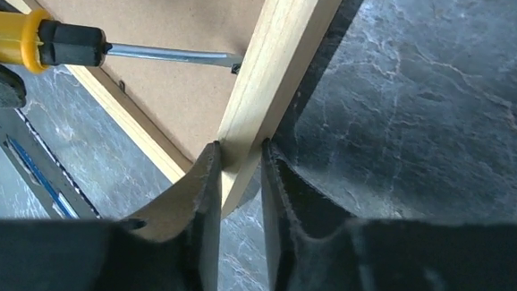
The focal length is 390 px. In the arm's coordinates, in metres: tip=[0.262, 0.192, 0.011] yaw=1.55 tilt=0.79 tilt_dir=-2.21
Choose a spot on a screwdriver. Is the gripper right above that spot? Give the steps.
Screwdriver: at (27, 39)
Going straight down, the gripper lands at: (243, 149)
Offset right in the image: about -0.035 m
Offset up in the image: about 0.049 m
Image right, in the arm's axes = (cos(yaw), sin(yaw)) = (cos(1.55), sin(1.55)) = (0.021, 1.000)
Image up, in the arm's axes = (-sin(yaw), cos(yaw)) = (-1.000, 0.021)
Move = offset right * image right + offset up * image up = -0.035 * (0.021, 1.000) + 0.049 * (-1.000, 0.021) = (-0.050, -0.034) m
New position = tip + move = (0.262, 0.192) + (-0.050, -0.034) = (0.212, 0.158) m
Distance to move = sqrt((-0.050)^2 + (-0.034)^2) = 0.060 m
Lined up (within 0.02 m)? 0.060 >= 0.02, so no
